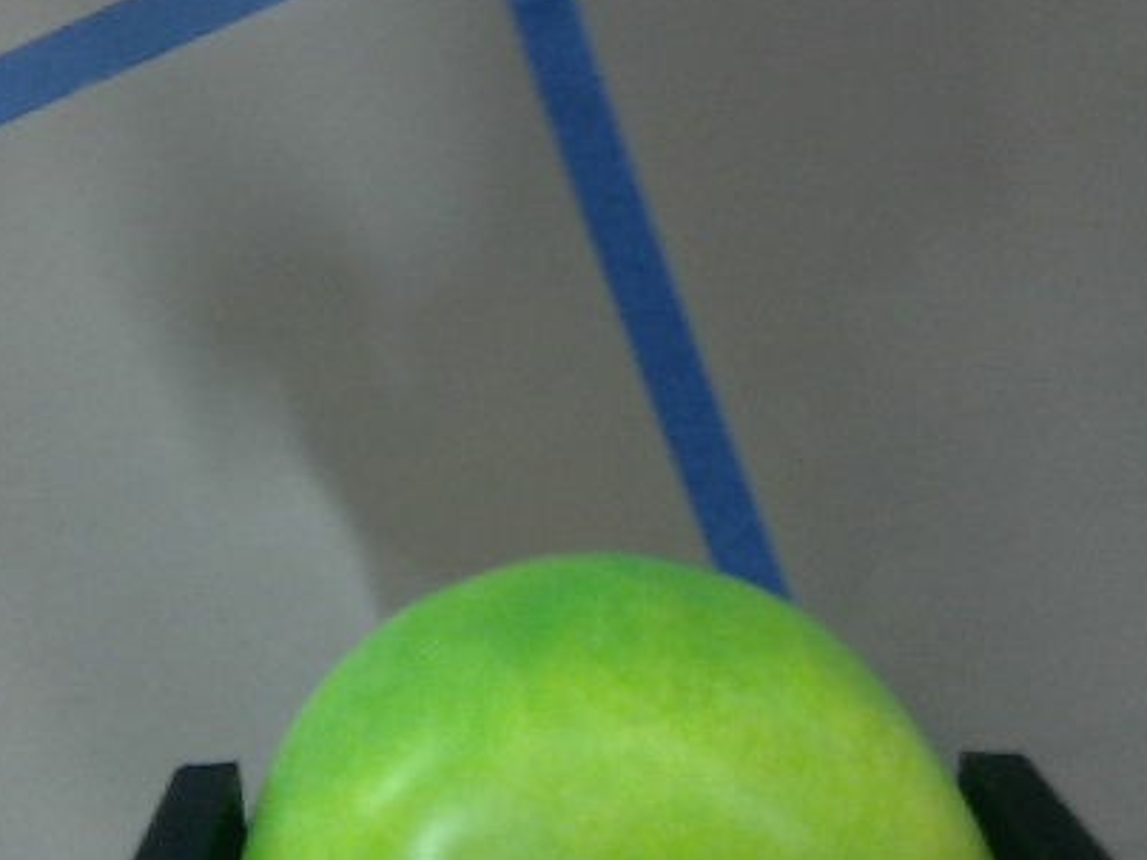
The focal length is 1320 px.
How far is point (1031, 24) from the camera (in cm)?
20.0
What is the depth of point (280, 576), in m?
0.219
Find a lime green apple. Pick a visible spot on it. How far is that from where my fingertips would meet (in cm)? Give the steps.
Where the fingertips would meet: at (593, 800), depth ≈ 16.0 cm
Lime green apple: at (601, 778), depth ≈ 13.5 cm
Forward = object depth − fingertip depth = 13.5 − 16.0 = -2.5 cm
Right of the fingertips ≈ -0.1 cm
Down from the fingertips ≈ -1.1 cm
Distance = √(forward² + right² + down²) = √((-2.5)² + (-0.1)² + (-1.1)²) = 2.7 cm
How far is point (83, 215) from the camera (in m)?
0.211
